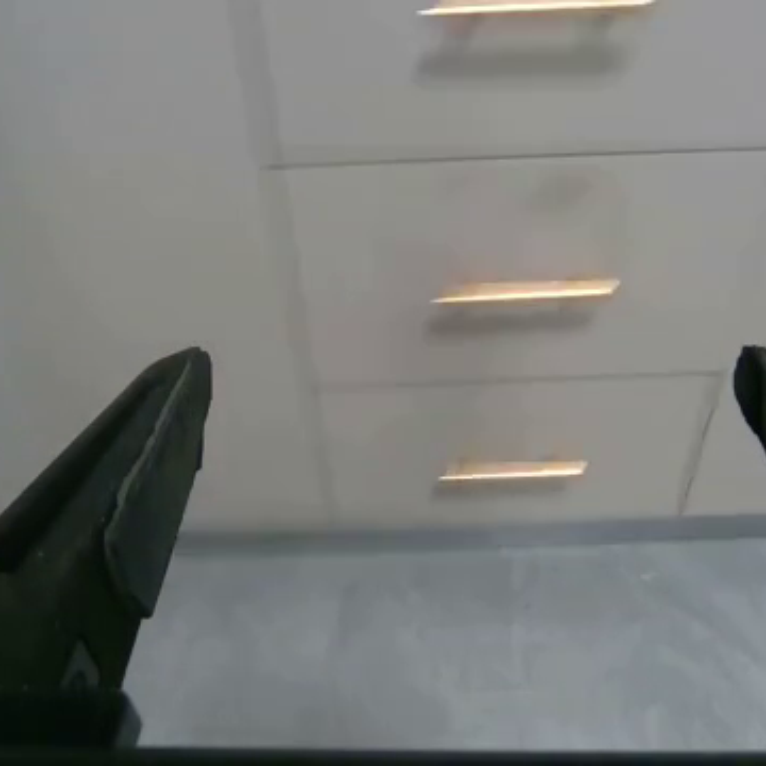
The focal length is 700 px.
Figure out the length of the drawer at (413, 230). (Unit: m) Return JSON.
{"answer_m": 0.409}
Which one is less deep in the scene, the gold handle at (554, 469) or the drawer at (413, 230)? Return JSON.
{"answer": "drawer"}
